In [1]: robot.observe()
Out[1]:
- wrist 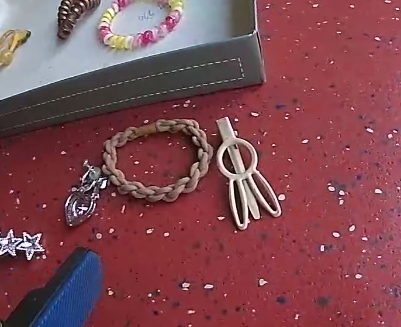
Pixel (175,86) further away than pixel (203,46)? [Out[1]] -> Yes.
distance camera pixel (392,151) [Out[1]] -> 6.1 inches.
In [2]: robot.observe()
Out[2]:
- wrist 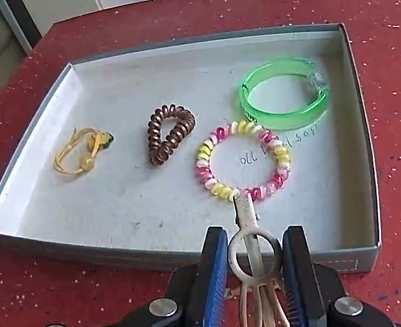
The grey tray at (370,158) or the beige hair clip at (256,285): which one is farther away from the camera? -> The grey tray.
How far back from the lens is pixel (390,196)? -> 8.4 inches.
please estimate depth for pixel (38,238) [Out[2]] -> 11.0 inches.
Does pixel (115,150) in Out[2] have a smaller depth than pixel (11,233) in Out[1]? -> No.
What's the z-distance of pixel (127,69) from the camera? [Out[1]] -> 7.2 inches.
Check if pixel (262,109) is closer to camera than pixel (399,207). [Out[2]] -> No.
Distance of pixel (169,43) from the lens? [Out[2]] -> 13.4 inches.
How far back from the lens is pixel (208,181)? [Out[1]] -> 6.9 inches.
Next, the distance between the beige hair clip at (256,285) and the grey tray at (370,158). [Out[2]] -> 4.9 inches.
